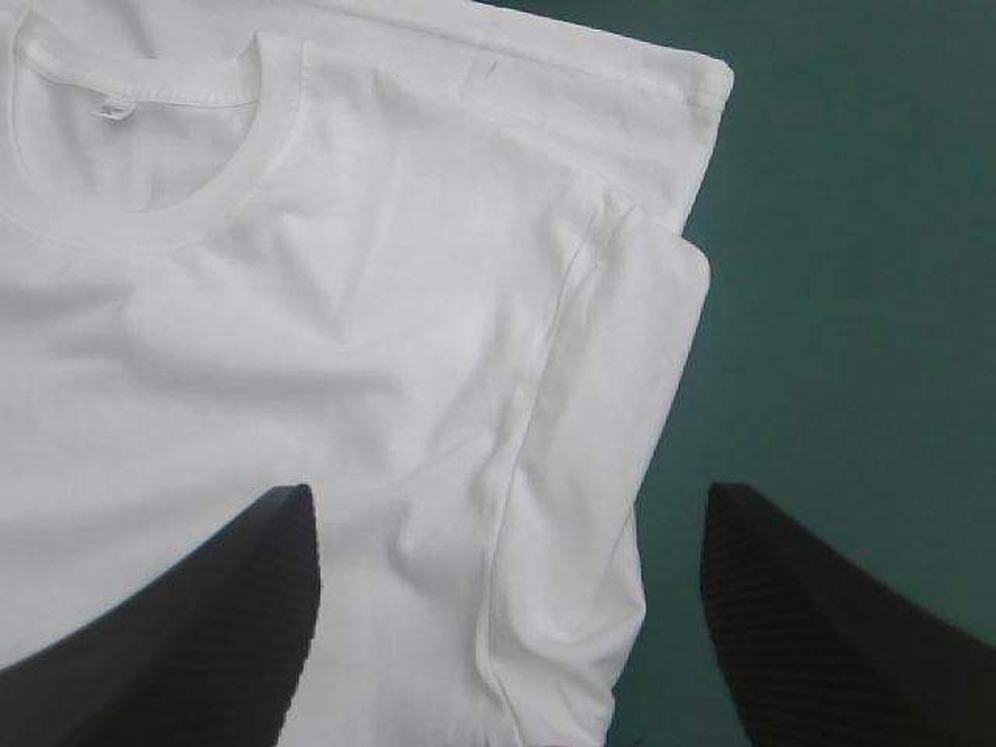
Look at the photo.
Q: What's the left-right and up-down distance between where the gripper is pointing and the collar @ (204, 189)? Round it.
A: 14 centimeters left, then 1 centimeter up
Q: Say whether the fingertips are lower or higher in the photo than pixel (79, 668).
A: higher
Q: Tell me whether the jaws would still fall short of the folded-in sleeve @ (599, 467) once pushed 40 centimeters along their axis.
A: no
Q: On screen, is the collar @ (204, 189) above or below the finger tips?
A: above
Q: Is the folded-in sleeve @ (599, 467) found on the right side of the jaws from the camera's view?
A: yes
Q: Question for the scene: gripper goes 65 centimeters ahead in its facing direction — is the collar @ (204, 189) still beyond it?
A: no
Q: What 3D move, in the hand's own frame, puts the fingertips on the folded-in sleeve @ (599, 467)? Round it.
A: 4 centimeters right, 9 centimeters down and 17 centimeters forward
